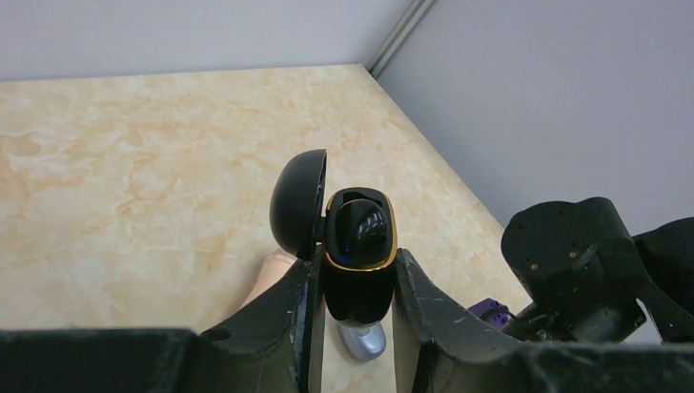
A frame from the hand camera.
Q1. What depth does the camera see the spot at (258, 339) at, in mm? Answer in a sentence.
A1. The spot at (258, 339) appears at a camera distance of 72 millimetres.

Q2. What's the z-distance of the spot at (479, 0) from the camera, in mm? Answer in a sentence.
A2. In camera coordinates, the spot at (479, 0) has a depth of 770 millimetres.

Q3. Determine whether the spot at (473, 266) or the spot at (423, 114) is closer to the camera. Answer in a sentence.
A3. In the depth comparison of the spot at (473, 266) and the spot at (423, 114), the closer one is the spot at (473, 266).

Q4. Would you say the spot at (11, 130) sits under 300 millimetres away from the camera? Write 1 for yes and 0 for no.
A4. 0

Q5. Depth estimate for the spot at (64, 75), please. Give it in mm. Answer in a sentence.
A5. Relative to the camera, the spot at (64, 75) sits at a depth of 456 millimetres.

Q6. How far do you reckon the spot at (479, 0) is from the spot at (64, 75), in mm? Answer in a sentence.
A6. The spot at (479, 0) and the spot at (64, 75) are 682 millimetres apart.

